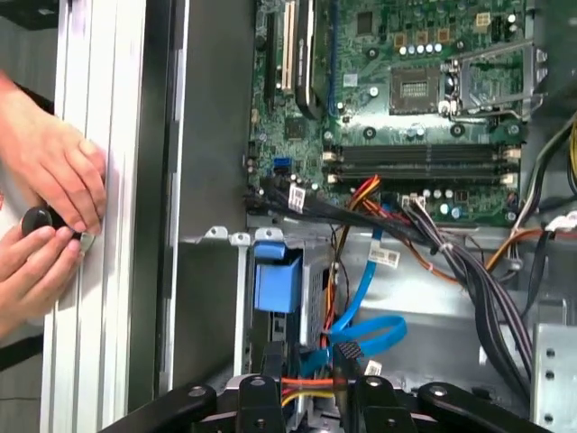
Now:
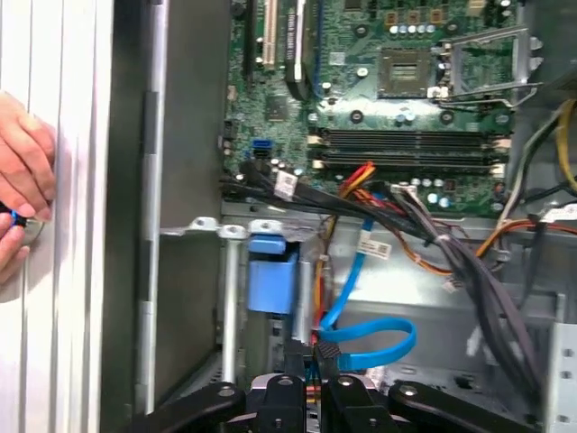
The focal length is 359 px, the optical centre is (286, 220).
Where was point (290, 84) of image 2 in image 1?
[301, 107]
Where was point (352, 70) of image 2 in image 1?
[365, 90]
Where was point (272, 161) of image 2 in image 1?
[292, 176]
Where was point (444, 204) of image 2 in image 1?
[456, 214]
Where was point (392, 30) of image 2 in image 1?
[402, 51]
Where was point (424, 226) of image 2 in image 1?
[429, 235]
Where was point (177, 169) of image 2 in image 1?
[198, 186]
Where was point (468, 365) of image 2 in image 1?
[486, 376]
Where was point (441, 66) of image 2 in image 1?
[450, 82]
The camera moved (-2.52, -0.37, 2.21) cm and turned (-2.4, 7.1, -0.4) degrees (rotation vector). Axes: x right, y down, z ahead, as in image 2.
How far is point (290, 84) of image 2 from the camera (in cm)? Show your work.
Same point in image 1: (301, 107)
Lens distortion: small
With the camera's turn undone = (301, 107) rotated by (2.4, -7.1, 0.4) degrees = (257, 90)
Shift in x = 257 - 290 = -33 px
Pixels from centre = 257 - 286 = -29 px
Depth = (focal length * move right - pixels from centre * move ahead) / shift = (359 * (-2.52) - (-29) * 2.21) / (-33) = (-904.68 - (-64.09)) / (-33) = -840.59 / (-33) = 25.5 cm
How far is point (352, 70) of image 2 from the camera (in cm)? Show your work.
Same point in image 1: (365, 90)
Lens distortion: small
With the camera's turn undone = (365, 90) rotated by (2.4, -7.1, 0.4) degrees = (321, 76)
Shift in x = 321 - 352 = -31 px
Pixels from centre = 321 - 286 = 35 px
Depth = (focal length * move right - pixels from centre * move ahead) / shift = (359 * (-2.52) - 35 * 2.21) / (-31) = (-904.68 - 77.35) / (-31) = -982.03 / (-31) = 31.7 cm
